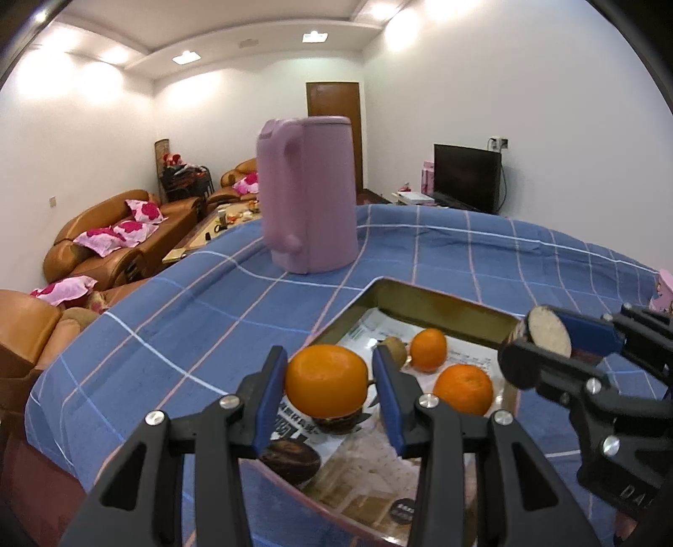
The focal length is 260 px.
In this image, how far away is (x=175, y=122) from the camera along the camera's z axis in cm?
303.2

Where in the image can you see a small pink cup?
(665, 286)

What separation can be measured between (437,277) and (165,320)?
346 mm

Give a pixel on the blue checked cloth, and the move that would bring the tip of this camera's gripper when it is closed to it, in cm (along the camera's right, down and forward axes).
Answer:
(202,303), offset (-15.4, -1.5, 15.7)

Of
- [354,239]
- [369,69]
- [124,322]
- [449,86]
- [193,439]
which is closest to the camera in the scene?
[193,439]

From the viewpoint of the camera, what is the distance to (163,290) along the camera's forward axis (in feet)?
0.920

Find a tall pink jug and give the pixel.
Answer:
[307,198]

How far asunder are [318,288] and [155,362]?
211 millimetres

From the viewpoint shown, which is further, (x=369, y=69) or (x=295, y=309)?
(x=369, y=69)

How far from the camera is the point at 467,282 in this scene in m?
0.317

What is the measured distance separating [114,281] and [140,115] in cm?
321.2

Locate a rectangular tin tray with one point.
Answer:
[438,301]

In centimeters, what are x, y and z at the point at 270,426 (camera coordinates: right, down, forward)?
(-2.1, 4.9, 7.9)

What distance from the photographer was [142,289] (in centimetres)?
28.0

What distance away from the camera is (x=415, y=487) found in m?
0.118

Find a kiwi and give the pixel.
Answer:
[394, 348]

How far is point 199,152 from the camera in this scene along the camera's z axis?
3392 millimetres

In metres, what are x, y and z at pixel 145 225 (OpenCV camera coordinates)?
(-1.745, -0.594, 1.941)

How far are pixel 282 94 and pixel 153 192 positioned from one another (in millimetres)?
2582

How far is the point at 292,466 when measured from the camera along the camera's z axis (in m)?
0.117

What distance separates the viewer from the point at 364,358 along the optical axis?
0.215 metres

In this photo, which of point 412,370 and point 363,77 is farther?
point 363,77
